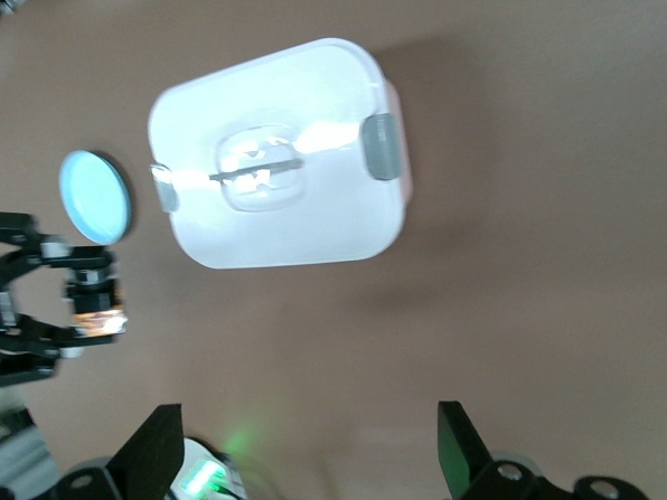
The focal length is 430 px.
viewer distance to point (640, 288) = 51.3 cm.
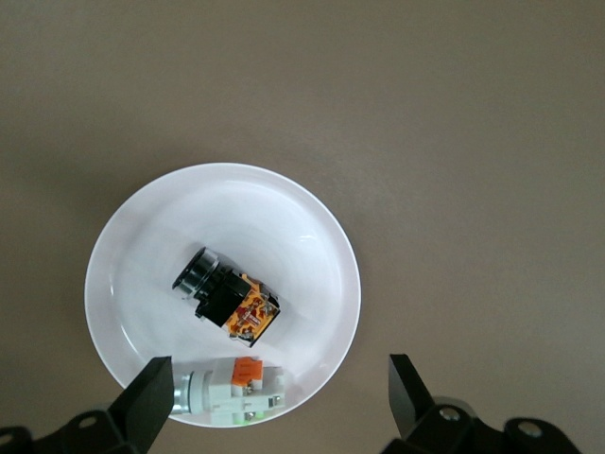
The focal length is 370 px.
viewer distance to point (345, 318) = 26.7 cm.
